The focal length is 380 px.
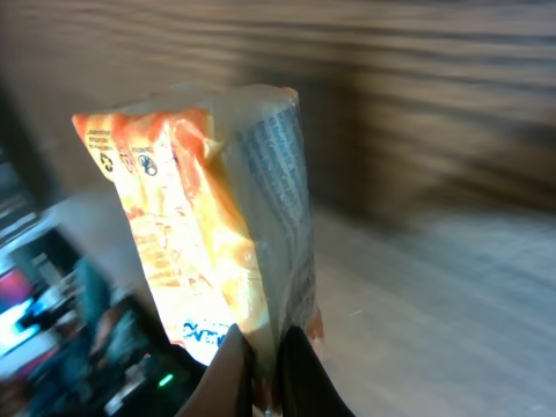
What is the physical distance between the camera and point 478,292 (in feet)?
0.316

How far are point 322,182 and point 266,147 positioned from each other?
0.130 ft

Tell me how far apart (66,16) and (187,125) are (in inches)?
6.96

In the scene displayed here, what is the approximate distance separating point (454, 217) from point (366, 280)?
4.5 cm

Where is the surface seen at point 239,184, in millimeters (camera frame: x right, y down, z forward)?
(-8, -5, 77)

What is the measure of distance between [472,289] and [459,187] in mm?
30

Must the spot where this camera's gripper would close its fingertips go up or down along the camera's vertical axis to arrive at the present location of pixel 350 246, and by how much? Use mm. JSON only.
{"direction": "up", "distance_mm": 22}

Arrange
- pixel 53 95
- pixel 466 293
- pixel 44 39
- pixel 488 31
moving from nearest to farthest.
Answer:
pixel 488 31 → pixel 466 293 → pixel 44 39 → pixel 53 95

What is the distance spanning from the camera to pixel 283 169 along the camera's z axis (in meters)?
0.087

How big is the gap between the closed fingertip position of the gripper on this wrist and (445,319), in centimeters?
5.2

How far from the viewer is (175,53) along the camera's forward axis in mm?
141

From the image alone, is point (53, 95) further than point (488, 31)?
Yes

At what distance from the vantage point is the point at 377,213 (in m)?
0.108

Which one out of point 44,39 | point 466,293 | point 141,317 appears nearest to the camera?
point 466,293

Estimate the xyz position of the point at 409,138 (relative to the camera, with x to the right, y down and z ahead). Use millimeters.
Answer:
(31, -17, 89)

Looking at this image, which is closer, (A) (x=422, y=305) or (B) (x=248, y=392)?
(B) (x=248, y=392)

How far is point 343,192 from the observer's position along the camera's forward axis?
0.373 feet

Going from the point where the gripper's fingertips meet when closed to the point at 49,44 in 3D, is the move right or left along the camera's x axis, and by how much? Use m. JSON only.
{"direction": "left", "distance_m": 0.146}

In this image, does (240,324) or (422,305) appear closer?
(240,324)

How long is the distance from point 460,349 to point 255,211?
0.257 feet

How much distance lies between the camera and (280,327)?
85 millimetres

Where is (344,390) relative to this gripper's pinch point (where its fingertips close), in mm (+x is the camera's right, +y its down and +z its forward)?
(33, 55, 88)

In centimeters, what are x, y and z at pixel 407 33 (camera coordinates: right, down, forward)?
(2.7, -3.6, 7.7)

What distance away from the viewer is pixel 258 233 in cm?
8.1

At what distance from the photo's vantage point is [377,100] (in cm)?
9.0

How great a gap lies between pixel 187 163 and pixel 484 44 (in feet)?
0.198

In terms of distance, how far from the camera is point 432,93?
0.079 m
